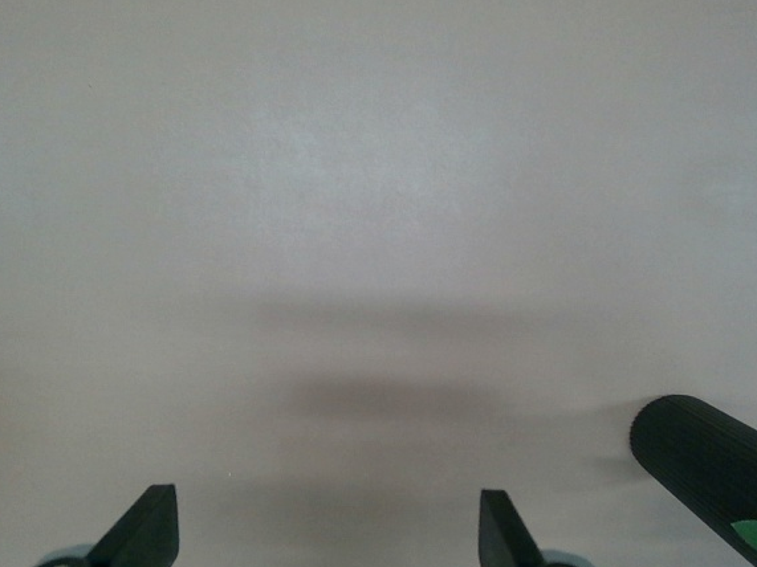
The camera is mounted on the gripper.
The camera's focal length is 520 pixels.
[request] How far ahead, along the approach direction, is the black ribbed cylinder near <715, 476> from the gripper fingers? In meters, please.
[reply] Close to 0.251m.
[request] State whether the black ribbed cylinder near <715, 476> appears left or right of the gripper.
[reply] Right, no doubt.
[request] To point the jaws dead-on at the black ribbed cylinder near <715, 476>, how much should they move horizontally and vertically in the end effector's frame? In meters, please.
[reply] The gripper should go 0.307m right and 0.109m down.
